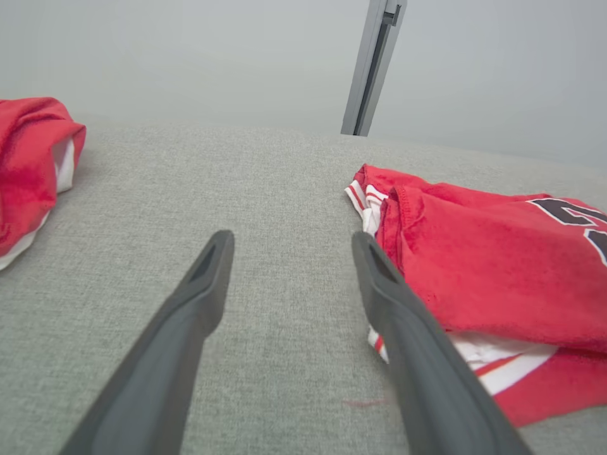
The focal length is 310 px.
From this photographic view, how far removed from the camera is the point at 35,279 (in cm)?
17.5

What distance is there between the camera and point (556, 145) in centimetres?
70.7

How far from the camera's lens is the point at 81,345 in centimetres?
15.2

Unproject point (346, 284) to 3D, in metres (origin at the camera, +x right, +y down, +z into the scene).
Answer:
(0.027, 0.036, 0.198)

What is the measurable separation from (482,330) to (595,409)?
0.078 meters

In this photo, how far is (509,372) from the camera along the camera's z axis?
0.515 ft

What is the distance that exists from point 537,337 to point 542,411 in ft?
0.114

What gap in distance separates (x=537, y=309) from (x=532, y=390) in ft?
0.136

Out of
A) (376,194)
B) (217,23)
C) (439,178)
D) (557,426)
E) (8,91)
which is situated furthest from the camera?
(8,91)

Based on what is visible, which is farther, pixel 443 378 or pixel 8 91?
pixel 8 91

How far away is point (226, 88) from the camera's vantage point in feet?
2.050

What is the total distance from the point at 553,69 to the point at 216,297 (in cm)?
82.1

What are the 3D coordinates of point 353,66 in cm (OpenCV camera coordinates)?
(9.9, -32.1, 60.6)

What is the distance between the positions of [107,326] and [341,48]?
607 millimetres

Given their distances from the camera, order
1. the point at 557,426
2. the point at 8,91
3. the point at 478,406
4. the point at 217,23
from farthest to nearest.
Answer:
the point at 8,91 → the point at 217,23 → the point at 557,426 → the point at 478,406

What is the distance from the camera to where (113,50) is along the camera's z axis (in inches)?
22.60

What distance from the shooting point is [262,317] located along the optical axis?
0.571 ft

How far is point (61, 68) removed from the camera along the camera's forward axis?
0.591 meters

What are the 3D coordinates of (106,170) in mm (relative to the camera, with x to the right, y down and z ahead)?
(-170, -49, 263)

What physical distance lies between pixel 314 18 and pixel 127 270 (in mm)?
562

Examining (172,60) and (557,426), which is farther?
(172,60)

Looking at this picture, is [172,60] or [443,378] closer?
[443,378]

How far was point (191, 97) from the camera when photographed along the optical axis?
0.635 meters
